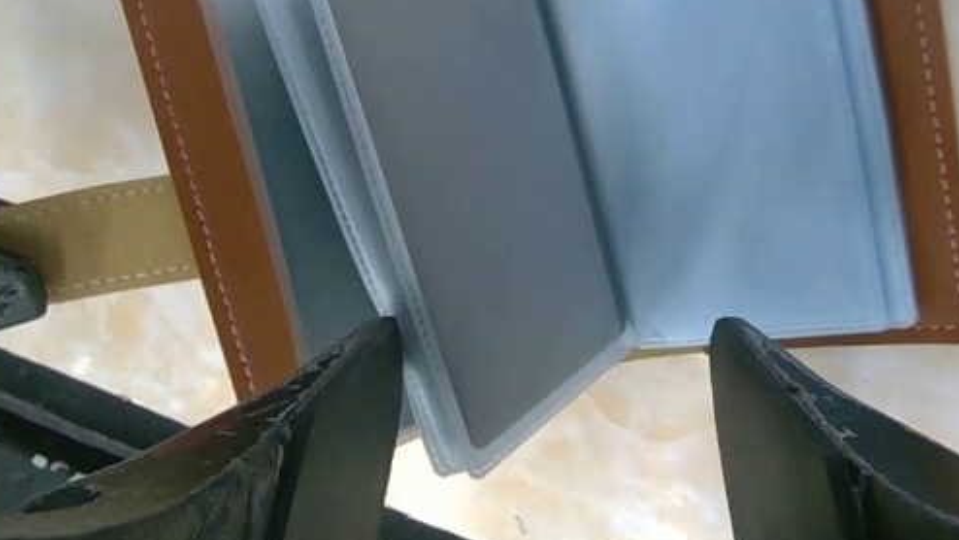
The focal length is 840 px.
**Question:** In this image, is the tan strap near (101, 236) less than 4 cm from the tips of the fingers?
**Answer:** no

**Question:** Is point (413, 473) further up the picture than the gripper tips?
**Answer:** no

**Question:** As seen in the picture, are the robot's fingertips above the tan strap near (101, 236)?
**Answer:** no

